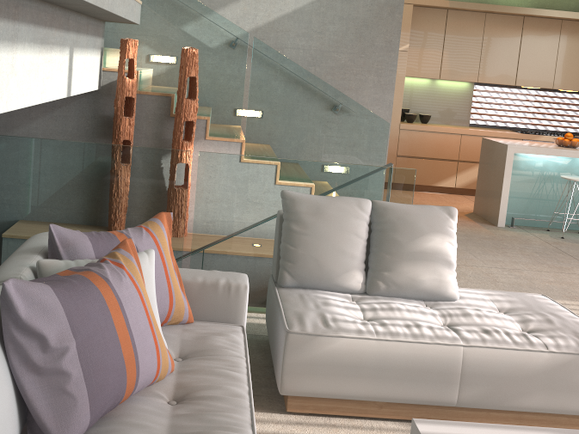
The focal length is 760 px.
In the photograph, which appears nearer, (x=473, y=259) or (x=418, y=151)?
(x=473, y=259)

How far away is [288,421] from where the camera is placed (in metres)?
3.41

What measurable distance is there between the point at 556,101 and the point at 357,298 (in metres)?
8.19

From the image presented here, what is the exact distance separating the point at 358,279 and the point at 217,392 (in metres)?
1.52

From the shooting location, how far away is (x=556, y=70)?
10.5m

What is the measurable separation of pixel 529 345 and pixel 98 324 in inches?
80.6

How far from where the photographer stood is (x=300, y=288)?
13.2 ft

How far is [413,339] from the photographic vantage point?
3.44m

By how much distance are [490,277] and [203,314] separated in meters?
3.51

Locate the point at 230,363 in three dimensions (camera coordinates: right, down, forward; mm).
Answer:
(-227, 551, 2930)

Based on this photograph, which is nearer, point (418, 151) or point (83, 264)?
point (83, 264)

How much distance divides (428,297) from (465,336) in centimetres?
56

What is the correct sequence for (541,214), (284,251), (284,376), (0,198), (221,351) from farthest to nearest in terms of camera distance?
(541,214) > (0,198) > (284,251) > (284,376) > (221,351)

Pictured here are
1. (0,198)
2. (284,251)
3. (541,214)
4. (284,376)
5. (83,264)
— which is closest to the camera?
(83,264)

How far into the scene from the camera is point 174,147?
20.9 feet

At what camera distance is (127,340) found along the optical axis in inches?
95.3

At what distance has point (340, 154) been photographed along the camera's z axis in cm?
678

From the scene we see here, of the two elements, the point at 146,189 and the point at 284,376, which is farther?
the point at 146,189

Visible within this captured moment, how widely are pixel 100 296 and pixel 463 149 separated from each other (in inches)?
338

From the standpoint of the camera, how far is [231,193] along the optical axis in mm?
4614

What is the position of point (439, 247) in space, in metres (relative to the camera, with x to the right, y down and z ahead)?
(0.78, 0.15, 4.04)

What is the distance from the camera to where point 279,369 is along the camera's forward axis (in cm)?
343

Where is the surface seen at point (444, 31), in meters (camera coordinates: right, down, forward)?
(2.09, -2.51, 10.21)
